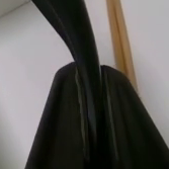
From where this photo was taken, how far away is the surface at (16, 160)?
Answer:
Close to 263 mm.
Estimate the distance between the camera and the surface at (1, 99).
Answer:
Somewhere near 275 mm.
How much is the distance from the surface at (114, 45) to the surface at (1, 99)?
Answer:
Roughly 104 mm.
